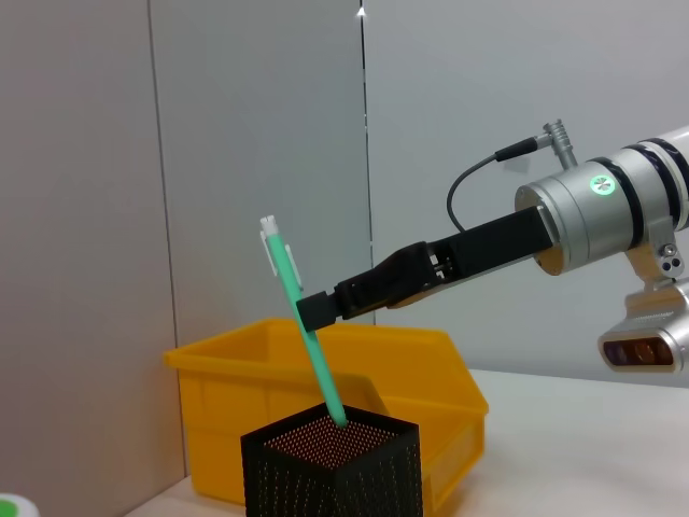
1. Tell me the distance from the viewpoint to the point at column 351, row 399.
A. 676 millimetres B. 434 millimetres
B
2. Which is farther away in this picture, the holder located at column 335, row 474 or the point at column 359, row 170?
A. the holder located at column 335, row 474 B. the point at column 359, row 170
B
3. How far off is the point at column 33, row 265 from whoever took this picture?
A. 446 millimetres B. 284 millimetres
A
